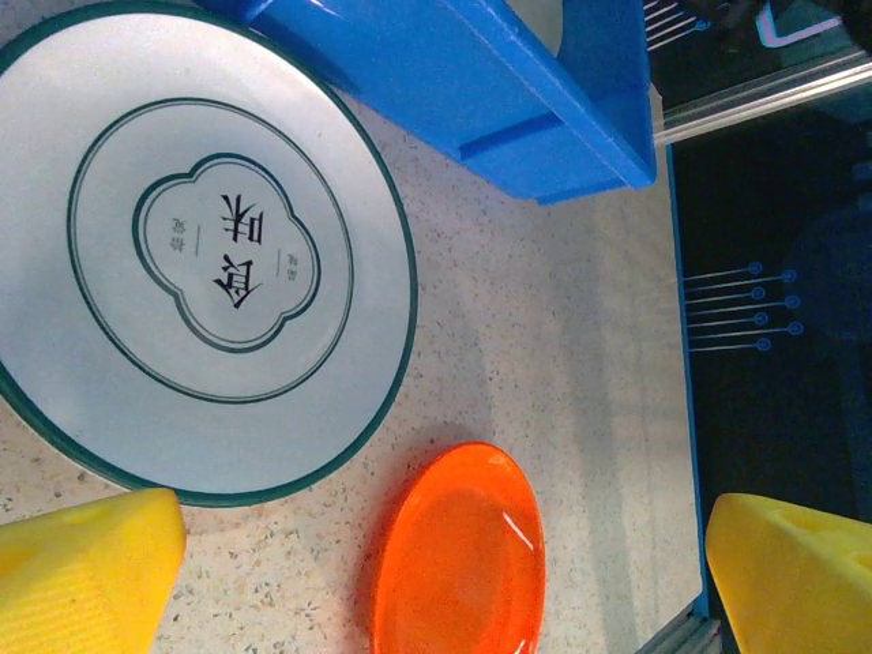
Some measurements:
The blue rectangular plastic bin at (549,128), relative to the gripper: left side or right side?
Right
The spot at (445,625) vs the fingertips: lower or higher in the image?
Lower
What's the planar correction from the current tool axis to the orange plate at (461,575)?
Right: 10 mm, then down: 183 mm
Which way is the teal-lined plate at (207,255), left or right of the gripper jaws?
Left
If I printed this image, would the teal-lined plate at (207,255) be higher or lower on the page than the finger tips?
Higher
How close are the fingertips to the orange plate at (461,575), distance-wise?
225 mm
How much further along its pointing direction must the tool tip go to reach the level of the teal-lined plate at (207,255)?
118 mm
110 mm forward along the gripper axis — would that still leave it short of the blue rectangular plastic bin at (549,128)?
Yes
